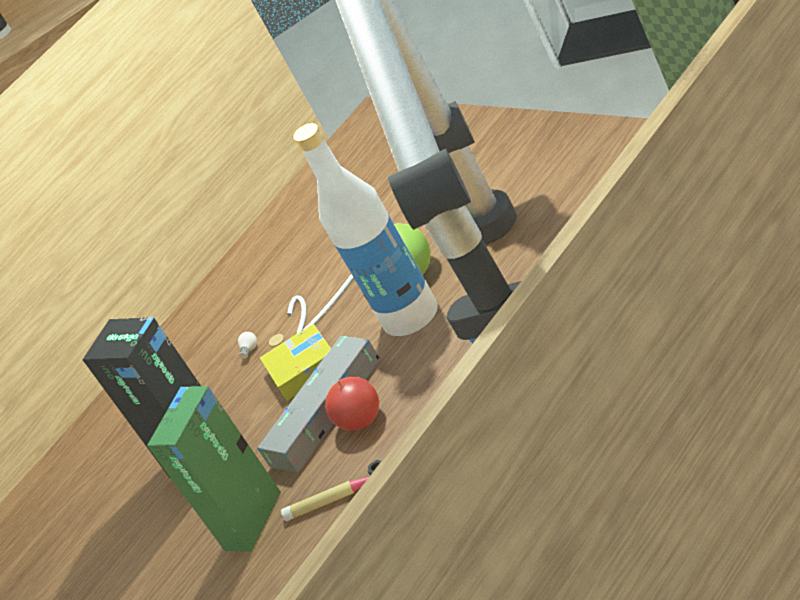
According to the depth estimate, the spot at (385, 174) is two hundred forty-nine centimetres from the camera.
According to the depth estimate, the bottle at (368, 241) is two hundred ten centimetres from the camera.
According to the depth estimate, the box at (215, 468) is one hundred ninety-six centimetres from the camera.
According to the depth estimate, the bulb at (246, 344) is two hundred twenty-nine centimetres from the camera.
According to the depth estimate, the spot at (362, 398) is two hundred five centimetres from the camera.
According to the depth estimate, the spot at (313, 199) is two hundred fifty-two centimetres from the camera.
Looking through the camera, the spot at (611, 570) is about one hundred seventy-eight centimetres away.
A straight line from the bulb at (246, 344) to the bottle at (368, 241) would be twenty-eight centimetres long.
